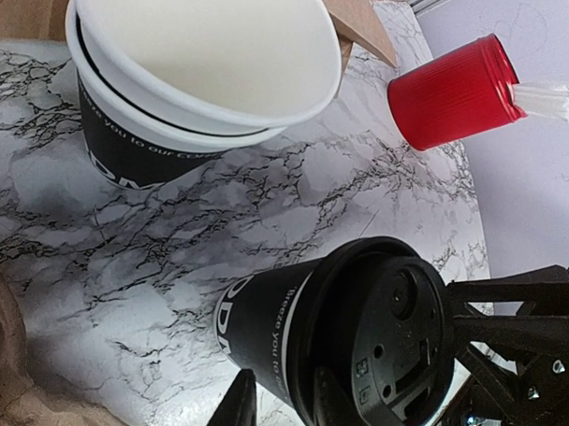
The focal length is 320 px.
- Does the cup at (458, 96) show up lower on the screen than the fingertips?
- No.
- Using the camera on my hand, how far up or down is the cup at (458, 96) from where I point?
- Should be 3.4 inches up.
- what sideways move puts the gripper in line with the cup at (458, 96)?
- Approximately 7.6 inches to the right.
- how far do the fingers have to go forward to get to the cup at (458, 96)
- Close to 10.3 inches.
